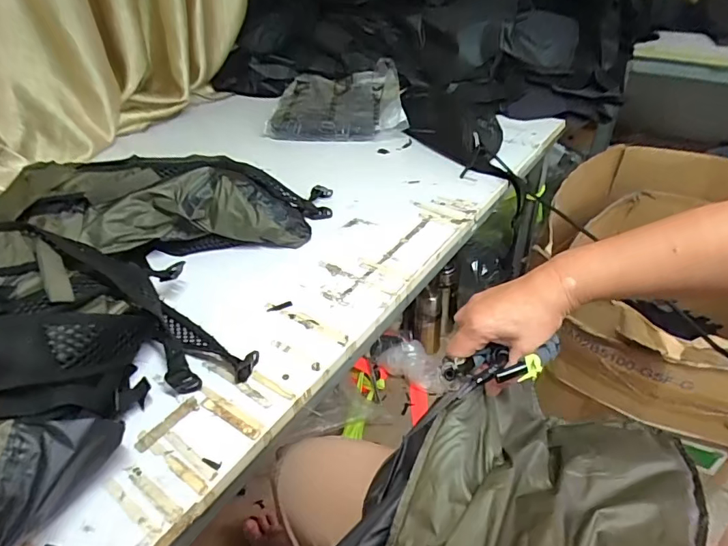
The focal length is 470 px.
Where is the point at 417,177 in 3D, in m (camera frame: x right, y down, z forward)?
(0.091, -0.165, 0.817)

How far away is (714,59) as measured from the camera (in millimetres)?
1390

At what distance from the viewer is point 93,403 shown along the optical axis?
409 mm

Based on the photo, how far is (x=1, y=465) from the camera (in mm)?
332

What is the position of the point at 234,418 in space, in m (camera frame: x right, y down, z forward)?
(-0.127, 0.142, 0.457)

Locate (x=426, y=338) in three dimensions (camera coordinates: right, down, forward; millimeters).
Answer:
(154, 163, 1180)

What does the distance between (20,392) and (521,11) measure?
1.217 metres

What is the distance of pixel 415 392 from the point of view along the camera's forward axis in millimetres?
1135

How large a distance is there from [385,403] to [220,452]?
2.347 ft

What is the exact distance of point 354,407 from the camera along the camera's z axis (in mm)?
1036

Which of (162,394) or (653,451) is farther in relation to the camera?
(162,394)

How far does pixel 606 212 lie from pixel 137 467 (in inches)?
44.21

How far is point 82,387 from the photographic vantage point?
0.406m

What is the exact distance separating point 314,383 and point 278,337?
3.05 inches

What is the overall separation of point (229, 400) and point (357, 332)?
0.159 meters

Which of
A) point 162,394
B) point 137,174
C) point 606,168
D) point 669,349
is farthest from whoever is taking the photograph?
point 606,168

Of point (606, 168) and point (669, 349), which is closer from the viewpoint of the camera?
point (669, 349)

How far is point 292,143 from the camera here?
3.168 feet

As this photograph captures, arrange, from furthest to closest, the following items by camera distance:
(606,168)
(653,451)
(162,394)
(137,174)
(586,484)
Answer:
(606,168)
(137,174)
(162,394)
(653,451)
(586,484)

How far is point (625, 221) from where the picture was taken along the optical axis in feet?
4.082

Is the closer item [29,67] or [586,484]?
[586,484]

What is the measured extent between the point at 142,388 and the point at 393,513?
26.5cm

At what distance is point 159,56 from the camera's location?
951mm
